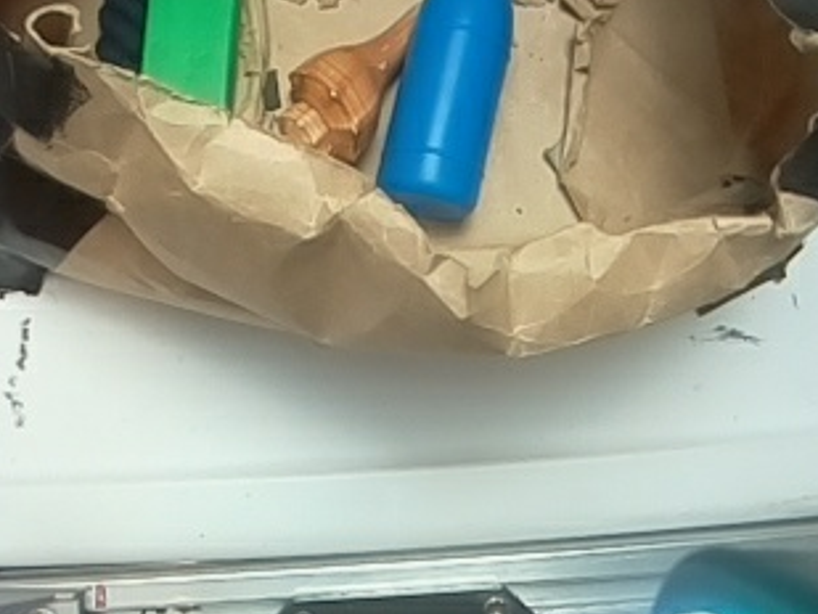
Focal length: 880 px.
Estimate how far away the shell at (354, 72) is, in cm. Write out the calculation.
Actual size ≈ 2.8 cm
Endpoints: (312, 55), (393, 88)
Size in the image = √((393 − 312)² + (88 − 55)²) = 87 px
Distance = focal length × actual size ÷ size in the image = 880 × 2.8 ÷ 87 = 28.3 cm
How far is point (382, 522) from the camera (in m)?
0.291
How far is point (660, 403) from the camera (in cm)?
29.3
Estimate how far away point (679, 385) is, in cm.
29.3
